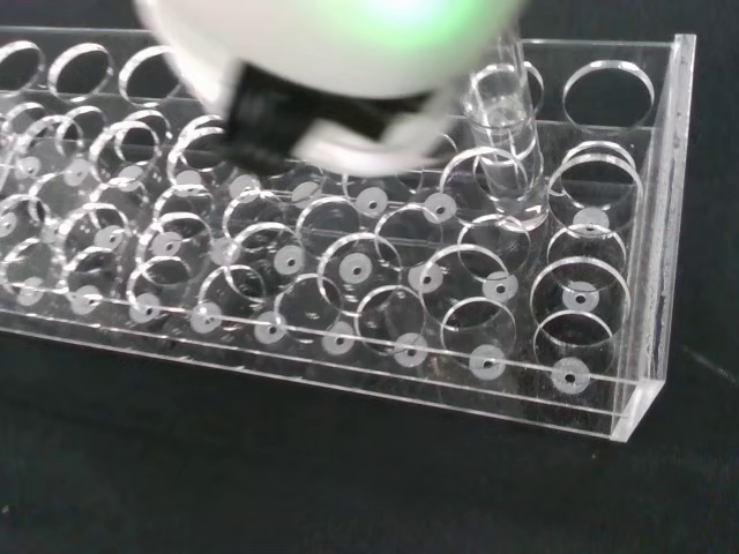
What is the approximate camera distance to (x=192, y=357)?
0.238 metres

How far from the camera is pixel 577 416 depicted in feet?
0.663

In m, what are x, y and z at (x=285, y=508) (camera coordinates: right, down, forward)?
(-0.026, 0.069, 0.213)

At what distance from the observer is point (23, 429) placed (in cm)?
24.4

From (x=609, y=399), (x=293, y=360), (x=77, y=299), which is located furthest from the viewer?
(x=77, y=299)

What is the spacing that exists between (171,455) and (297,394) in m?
0.045

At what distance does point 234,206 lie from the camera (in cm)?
25.1

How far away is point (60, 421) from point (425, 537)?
0.130 m

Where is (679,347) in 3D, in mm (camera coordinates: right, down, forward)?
(87, 20, 203)

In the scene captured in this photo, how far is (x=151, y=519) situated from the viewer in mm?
222

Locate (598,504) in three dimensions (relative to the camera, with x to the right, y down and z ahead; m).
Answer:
(0.061, 0.062, 0.193)

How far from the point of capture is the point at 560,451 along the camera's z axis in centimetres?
20.0

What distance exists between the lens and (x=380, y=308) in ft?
0.746

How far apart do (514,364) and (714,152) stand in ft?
0.302

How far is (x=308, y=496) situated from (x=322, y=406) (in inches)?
1.06

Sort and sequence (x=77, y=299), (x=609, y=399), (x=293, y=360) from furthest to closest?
1. (x=77, y=299)
2. (x=293, y=360)
3. (x=609, y=399)

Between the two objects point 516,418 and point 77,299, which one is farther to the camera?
point 77,299

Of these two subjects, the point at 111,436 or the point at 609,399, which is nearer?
the point at 609,399

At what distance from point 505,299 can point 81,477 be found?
14.9 centimetres

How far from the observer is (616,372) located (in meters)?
0.202

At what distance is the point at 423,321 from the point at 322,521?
67mm

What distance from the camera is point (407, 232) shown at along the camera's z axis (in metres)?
0.233

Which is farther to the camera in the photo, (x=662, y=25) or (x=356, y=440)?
(x=662, y=25)
